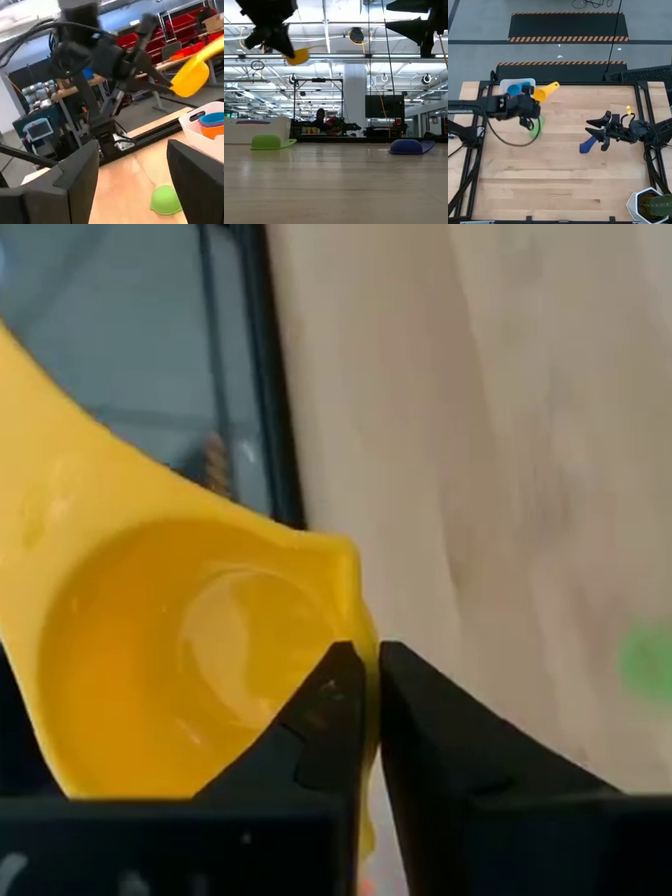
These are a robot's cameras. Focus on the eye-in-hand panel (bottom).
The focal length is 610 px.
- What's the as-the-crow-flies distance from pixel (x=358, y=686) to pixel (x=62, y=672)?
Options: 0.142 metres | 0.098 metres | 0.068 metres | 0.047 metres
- 0.068 metres
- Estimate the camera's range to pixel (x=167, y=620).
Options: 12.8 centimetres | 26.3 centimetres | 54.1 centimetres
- 12.8 centimetres
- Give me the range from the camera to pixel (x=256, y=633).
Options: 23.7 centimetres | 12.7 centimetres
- 12.7 centimetres
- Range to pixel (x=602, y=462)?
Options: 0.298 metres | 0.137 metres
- 0.298 metres
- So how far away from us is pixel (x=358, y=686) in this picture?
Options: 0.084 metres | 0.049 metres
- 0.084 metres
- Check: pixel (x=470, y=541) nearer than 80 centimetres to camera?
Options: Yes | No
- Yes
